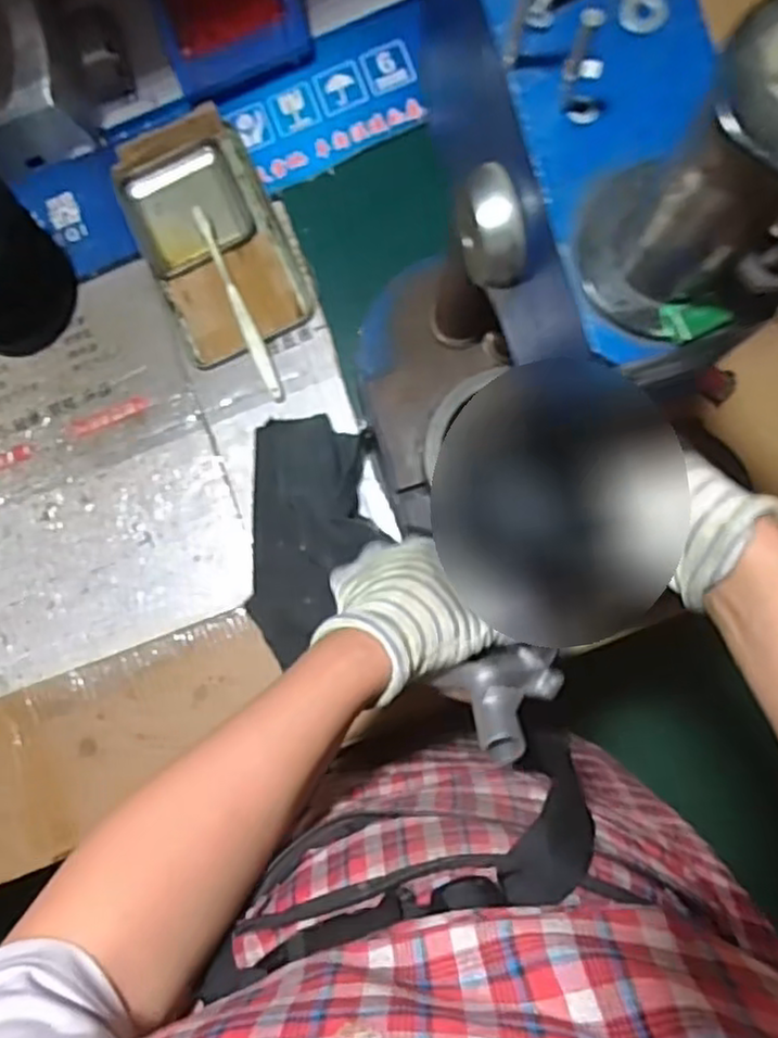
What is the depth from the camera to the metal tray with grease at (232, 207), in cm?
64.7
